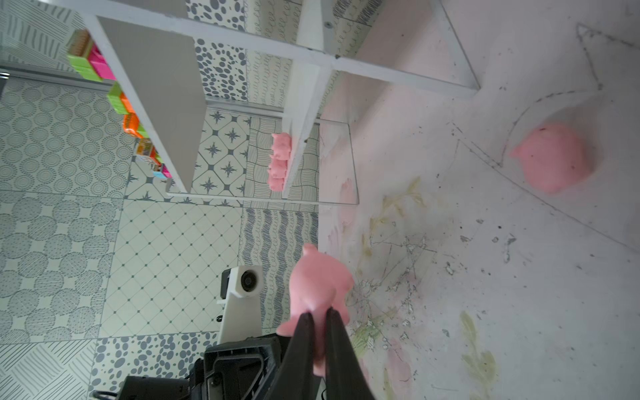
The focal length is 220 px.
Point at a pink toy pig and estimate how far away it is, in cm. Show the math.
Location: (281, 146)
Endpoints: (281, 133), (281, 159)
Apparent span = 159 − 133 = 26 px
Real span ≈ 3.8 cm
Distance = focal length × real span / apparent span = 220 × 3.8 / 26 = 32.2 cm
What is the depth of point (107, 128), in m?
0.683
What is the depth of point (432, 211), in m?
0.276
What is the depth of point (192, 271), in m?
0.680
